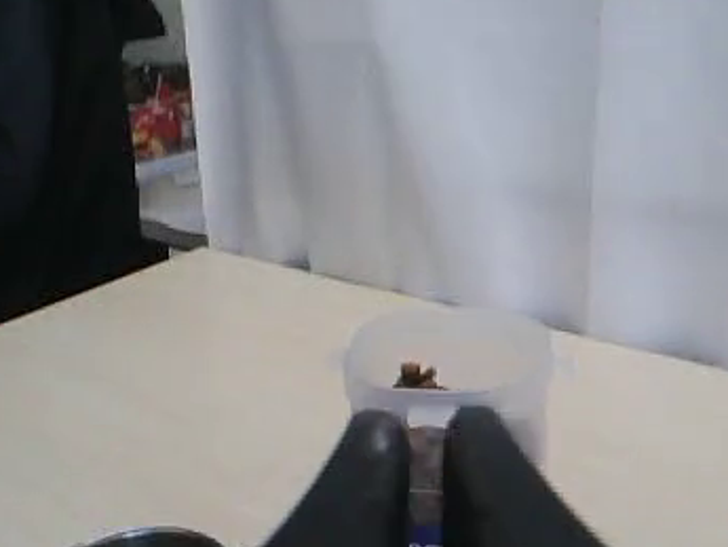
Question: Checking: how far is pixel (562, 15) from pixel (368, 431), in centimetres?
Answer: 71.4 cm

Question: Say how far pixel (180, 317) is from pixel (378, 307). [centimetres]
Answer: 17.5 cm

Question: What's the distance from my viewpoint to pixel (378, 307), in centimetres?
Answer: 93.0 cm

Question: Estimate the distance between the camera and pixel (650, 189). [centimetres]
Answer: 77.4 cm

Question: Roughly how far is pixel (650, 189) from pixel (653, 186) in the actual scene, in centimetres?
Answer: 0.3 cm

